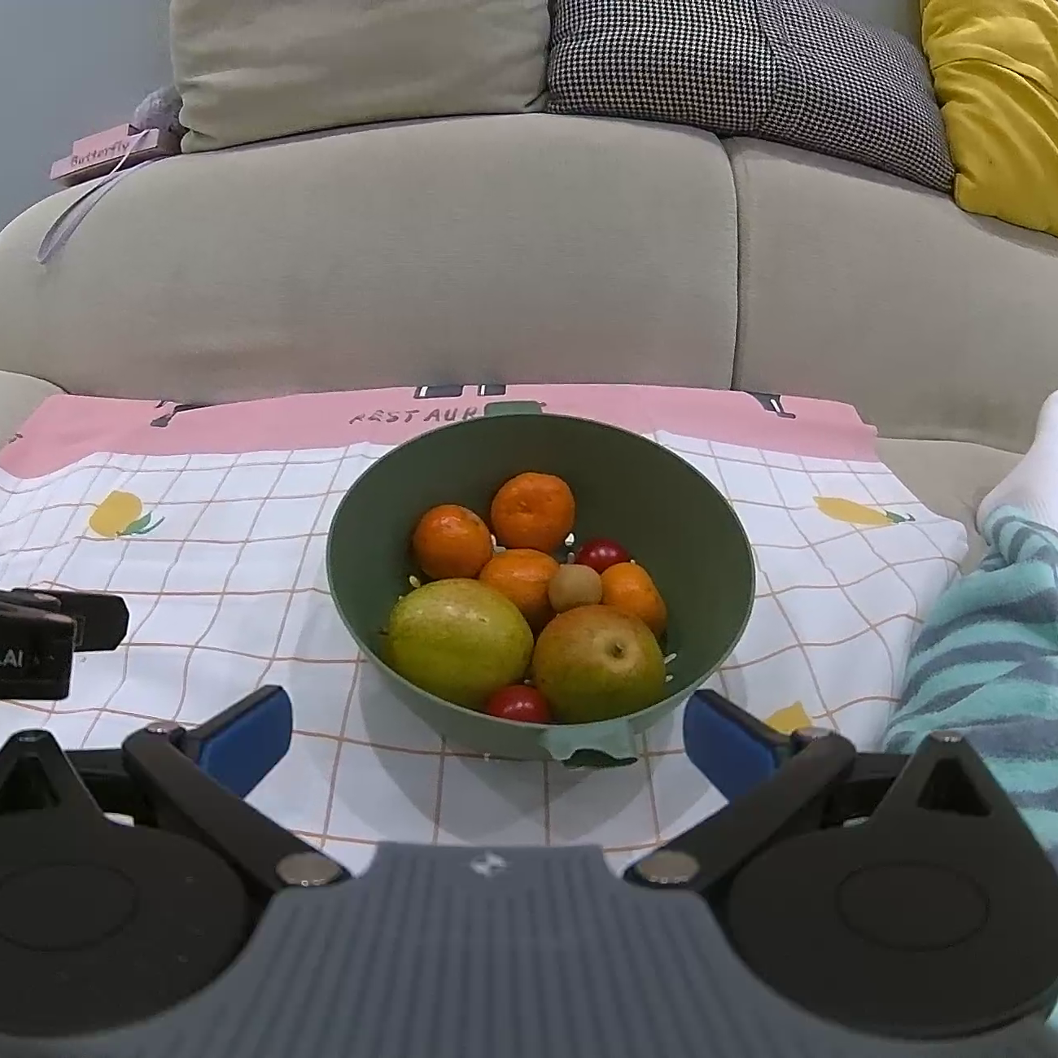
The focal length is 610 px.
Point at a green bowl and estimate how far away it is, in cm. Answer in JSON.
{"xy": [641, 497], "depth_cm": 33.5}
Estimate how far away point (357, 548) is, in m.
0.294
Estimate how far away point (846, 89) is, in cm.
41.9
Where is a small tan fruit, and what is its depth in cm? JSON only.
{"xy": [573, 585], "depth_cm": 29.4}
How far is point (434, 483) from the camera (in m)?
0.337
